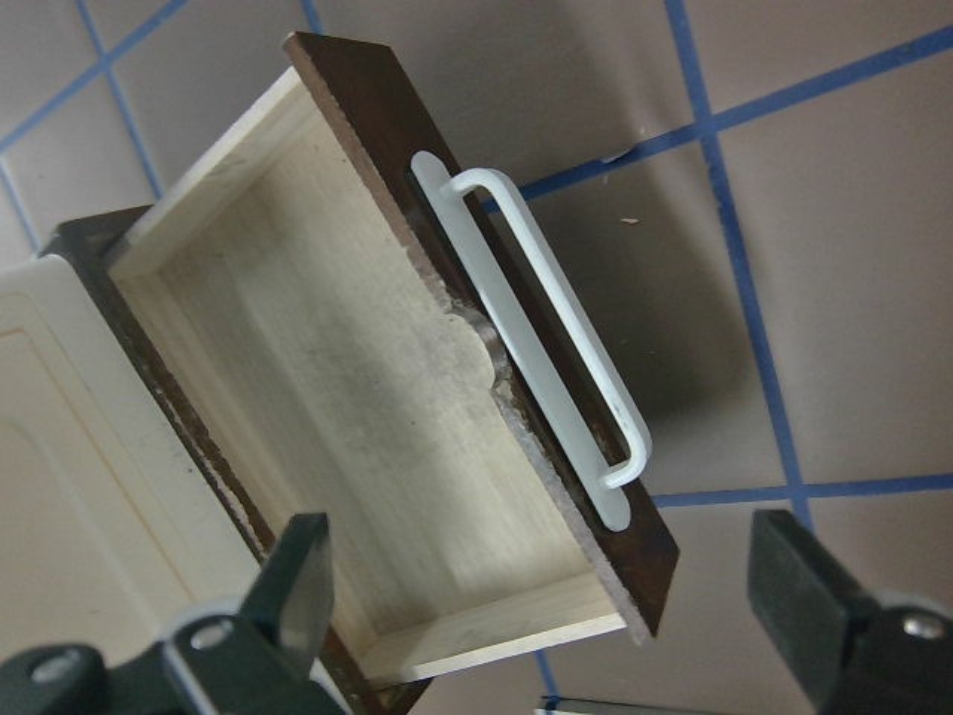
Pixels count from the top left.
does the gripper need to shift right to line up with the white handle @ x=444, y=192 no
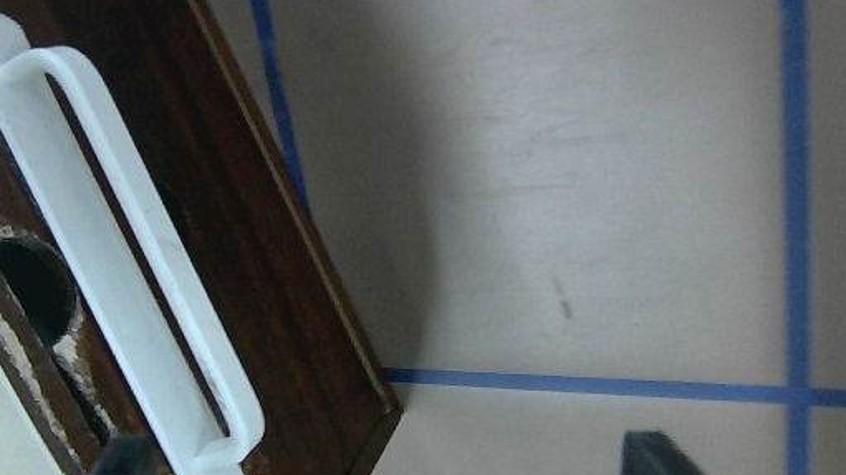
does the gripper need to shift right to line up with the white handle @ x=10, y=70 no
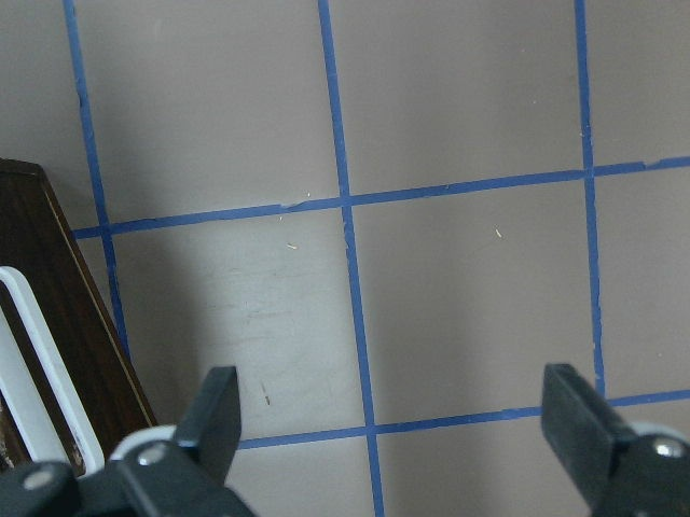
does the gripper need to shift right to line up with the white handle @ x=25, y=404 no
